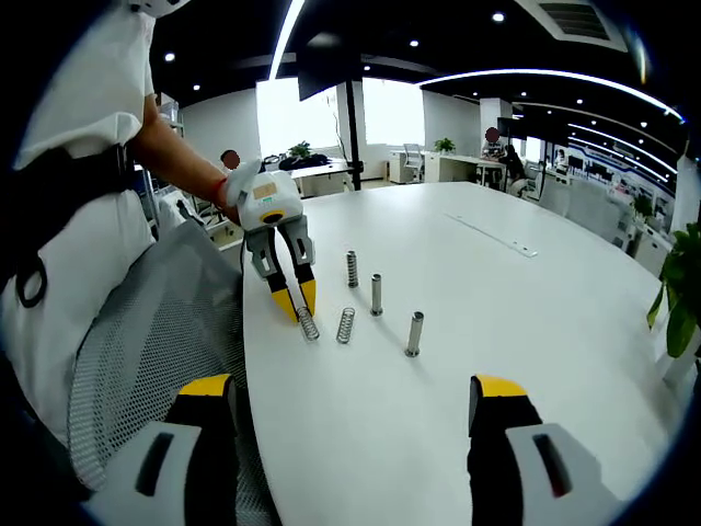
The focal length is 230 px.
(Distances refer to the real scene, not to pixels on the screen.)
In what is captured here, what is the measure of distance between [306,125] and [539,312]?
4.854 meters

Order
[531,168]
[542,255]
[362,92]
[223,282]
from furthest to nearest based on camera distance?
[362,92] → [531,168] → [542,255] → [223,282]

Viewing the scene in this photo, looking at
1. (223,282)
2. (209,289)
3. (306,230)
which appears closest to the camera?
(306,230)

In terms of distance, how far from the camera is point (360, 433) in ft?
0.567

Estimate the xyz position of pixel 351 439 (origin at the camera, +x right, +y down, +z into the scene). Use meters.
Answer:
(-0.003, 0.150, 0.167)

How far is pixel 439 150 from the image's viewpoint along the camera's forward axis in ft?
12.541

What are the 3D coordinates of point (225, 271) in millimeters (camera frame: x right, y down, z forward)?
(-241, -1, 384)

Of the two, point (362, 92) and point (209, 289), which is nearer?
point (209, 289)

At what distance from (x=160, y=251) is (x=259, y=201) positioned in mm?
194

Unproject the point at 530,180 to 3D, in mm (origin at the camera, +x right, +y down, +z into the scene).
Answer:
(3114, -1622, 2971)

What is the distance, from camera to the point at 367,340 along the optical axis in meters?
0.272

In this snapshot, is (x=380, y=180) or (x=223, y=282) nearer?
(x=223, y=282)

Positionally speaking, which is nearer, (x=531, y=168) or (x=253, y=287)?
(x=253, y=287)

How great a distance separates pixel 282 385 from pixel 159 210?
3.500ft

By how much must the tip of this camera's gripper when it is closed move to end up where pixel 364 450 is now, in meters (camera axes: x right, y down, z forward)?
(0.004, 0.094, 0.032)

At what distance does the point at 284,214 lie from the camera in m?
0.242

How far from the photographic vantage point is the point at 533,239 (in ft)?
1.612

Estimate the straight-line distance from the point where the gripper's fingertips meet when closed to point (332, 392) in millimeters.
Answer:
109

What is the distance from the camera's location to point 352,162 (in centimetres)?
108.4

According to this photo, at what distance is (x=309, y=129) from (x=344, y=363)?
4.820 metres

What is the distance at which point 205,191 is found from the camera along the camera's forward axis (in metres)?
0.287

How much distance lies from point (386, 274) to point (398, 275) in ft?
0.068

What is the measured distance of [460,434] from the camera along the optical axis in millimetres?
157

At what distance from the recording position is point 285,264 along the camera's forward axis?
443 mm

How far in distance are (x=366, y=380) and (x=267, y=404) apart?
0.351ft

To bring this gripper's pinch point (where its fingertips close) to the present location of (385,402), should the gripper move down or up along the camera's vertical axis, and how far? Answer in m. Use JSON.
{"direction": "down", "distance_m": 0.066}

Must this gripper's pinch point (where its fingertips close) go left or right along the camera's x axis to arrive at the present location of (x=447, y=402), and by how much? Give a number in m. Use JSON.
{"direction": "right", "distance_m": 0.088}
